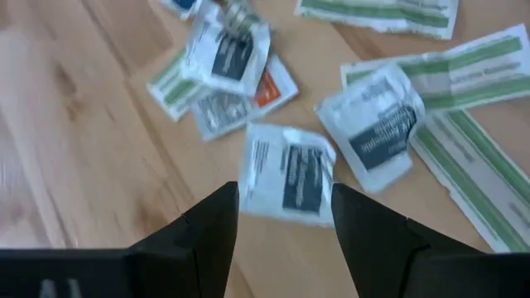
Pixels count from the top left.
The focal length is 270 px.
Would moving the gripper rightward in the image take it from the orange label @ (267, 95) toward the pale-green strip @ (493, 216)?
yes
In the camera view, does sliding the green-and-white strip @ (472, 166) toward the white antiseptic packet @ (286, 173) mean moving it right or left?
left
Which half of the frame is the worse place to drop a tool that must not touch the pale-green strip @ (493, 216), left or right?
right
Would a left-to-right scan of this photo reach the green-and-white strip @ (472, 166) before the orange label @ (267, 95)?
no
If a gradient fades the image to black at its top edge, which of the pale-green strip @ (493, 216) or the orange label @ (267, 95) would be dimmed more?
the orange label
